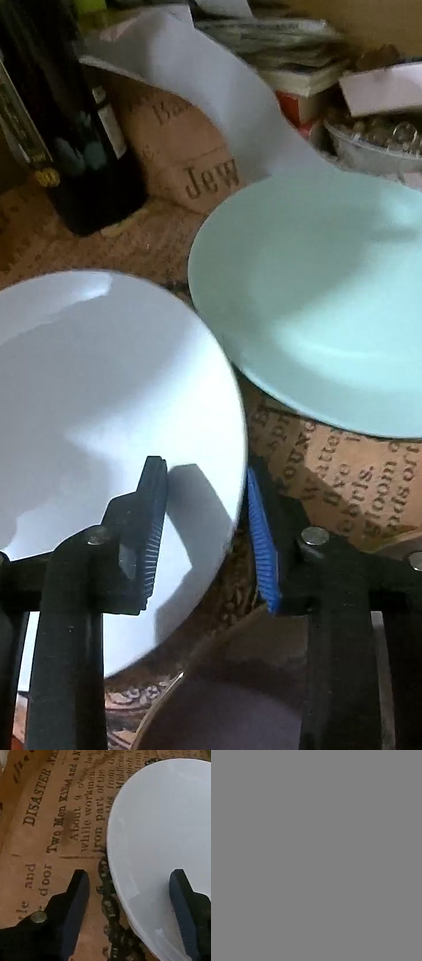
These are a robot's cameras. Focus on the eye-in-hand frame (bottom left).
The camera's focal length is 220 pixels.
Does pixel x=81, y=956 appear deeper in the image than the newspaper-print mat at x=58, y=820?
nope

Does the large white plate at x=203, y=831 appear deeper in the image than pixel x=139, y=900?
yep

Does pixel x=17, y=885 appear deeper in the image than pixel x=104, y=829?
nope

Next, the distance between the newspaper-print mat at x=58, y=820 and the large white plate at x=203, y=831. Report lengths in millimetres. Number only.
109

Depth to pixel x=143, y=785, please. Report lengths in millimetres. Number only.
150

